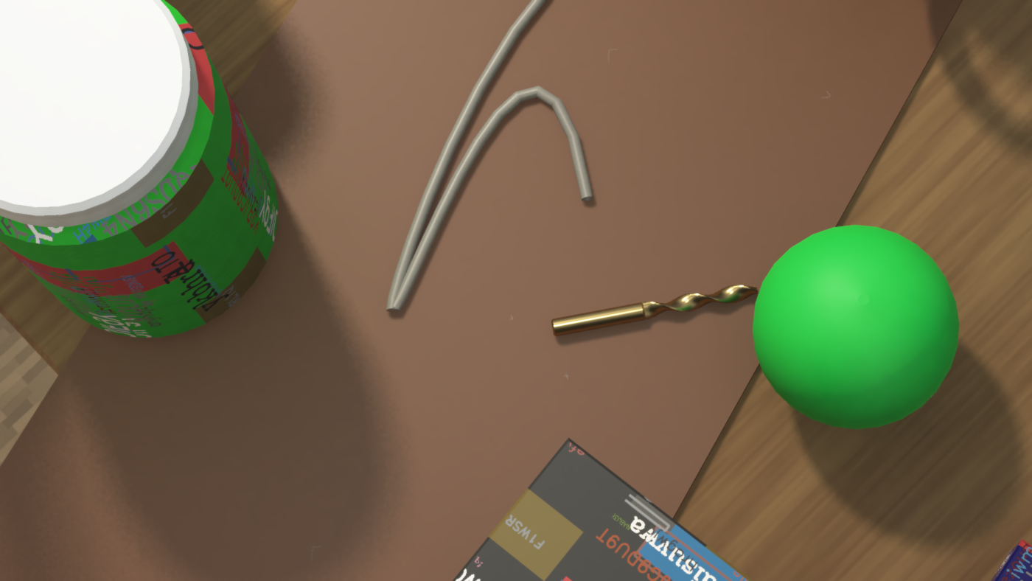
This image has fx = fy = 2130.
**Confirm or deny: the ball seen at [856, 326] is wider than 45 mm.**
yep

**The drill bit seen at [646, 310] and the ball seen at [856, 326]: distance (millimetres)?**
approximately 93 mm

